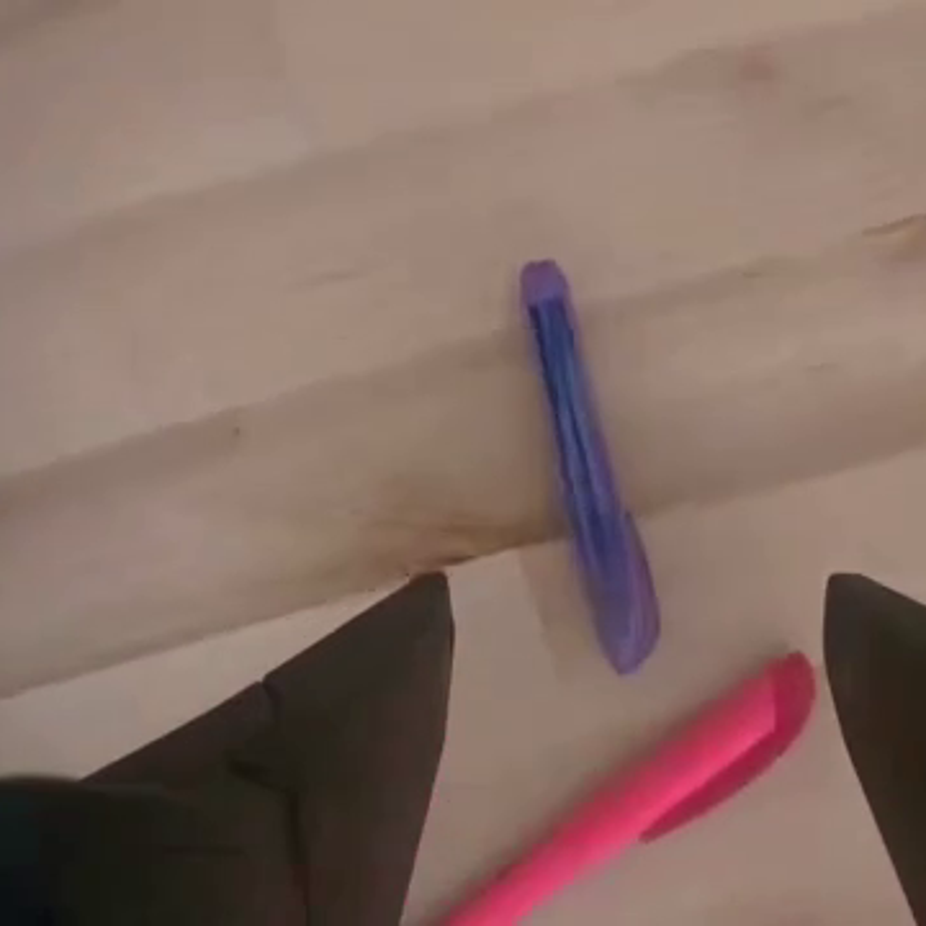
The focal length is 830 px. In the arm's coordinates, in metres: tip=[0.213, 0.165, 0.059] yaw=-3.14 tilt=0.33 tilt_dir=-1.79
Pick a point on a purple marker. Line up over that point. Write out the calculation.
Purple marker: at (610, 554)
Spot straight below the gripper: (590, 543)
Gap right in the picture ≈ 0.005 m
Gap up in the picture ≈ -0.003 m
Picture right, in the arm's axes = (cos(yaw), sin(yaw)) = (cos(-3.14), sin(-3.14)) = (-1.000, -0.002)
Picture up, in the arm's axes = (-sin(yaw), cos(yaw)) = (0.002, -1.000)
Move = gap right × picture right + gap up × picture up = 0.005 × (-1.000, -0.002) + (-0.003) × (0.002, -1.000) = (-0.005, 0.003) m
Goal = tip + move = (0.213, 0.165) + (-0.005, 0.003) = (0.208, 0.168) m
Length of the move = √((-0.005)² + 0.003²) = 0.006 m
Lined up before the move (within 0.02 m)? 0.006 < 0.02, so yes
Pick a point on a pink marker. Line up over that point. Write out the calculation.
Pink marker: at (742, 734)
Spot straight below the gripper: (590, 543)
Gap right in the picture ≈ 0.033 m
Gap up in the picture ≈ -0.042 m
Picture right, in the arm's axes = (cos(yaw), sin(yaw)) = (cos(-3.14), sin(-3.14)) = (-1.000, -0.002)
Picture up, in the arm's axes = (-sin(yaw), cos(yaw)) = (0.002, -1.000)
Move = gap right × picture right + gap up × picture up = 0.033 × (-1.000, -0.002) + (-0.042) × (0.002, -1.000) = (-0.033, 0.042) m
Goal = tip + move = (0.213, 0.165) + (-0.033, 0.042) = (0.180, 0.207) m
Length of the move = √((-0.033)² + 0.042²) = 0.053 m
Lined up before the move (within 0.02 m)? 0.053 ≥ 0.02, so no
